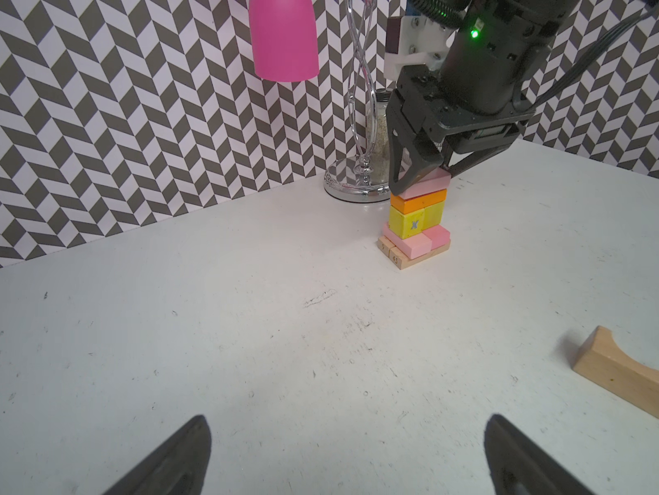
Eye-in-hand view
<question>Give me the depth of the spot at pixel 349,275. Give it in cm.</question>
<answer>Maybe 32.8 centimeters.</answer>
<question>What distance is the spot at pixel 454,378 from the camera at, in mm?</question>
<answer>About 219 millimeters from the camera.</answer>
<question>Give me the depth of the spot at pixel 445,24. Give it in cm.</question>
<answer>20.5 centimeters, roughly.</answer>
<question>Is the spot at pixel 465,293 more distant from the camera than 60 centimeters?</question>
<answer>no</answer>
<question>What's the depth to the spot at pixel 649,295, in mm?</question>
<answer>It's about 266 millimeters away.</answer>
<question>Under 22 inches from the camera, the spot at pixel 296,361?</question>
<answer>yes</answer>
